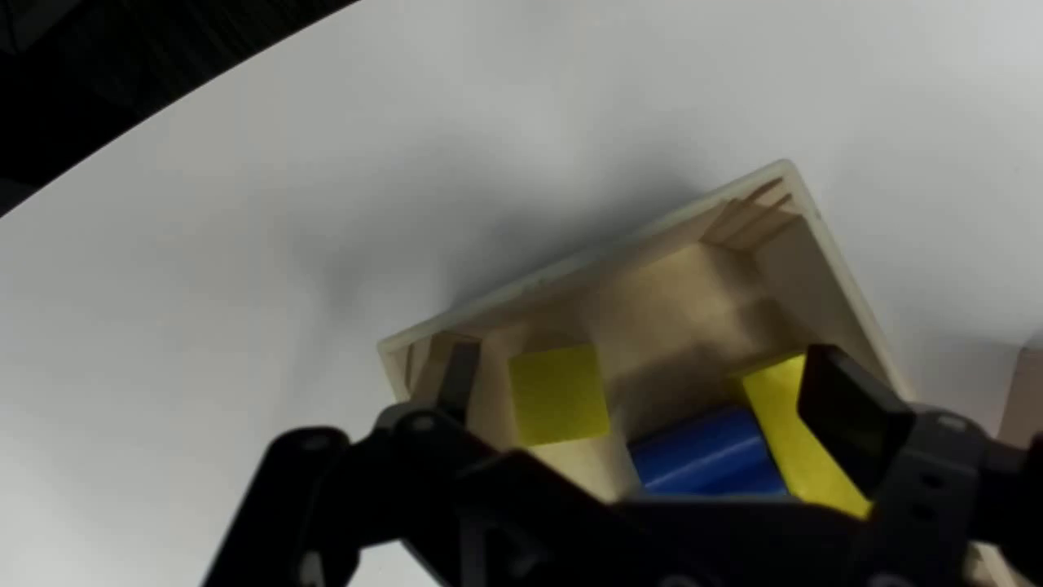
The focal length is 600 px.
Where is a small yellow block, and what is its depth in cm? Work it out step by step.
Pixel: (556, 376)
Opposite edges: (513, 402), (602, 388)
Apparent span = sqrt((602 - 513)^2 + (402 - 388)^2) = 90 px
True span: about 3.0 cm
Distance from the camera = focal length * true span / apparent span = 600 * 3.0 / 90 = 20.0 cm
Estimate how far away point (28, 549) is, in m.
0.25
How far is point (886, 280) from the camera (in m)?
0.22
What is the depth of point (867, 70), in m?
0.23
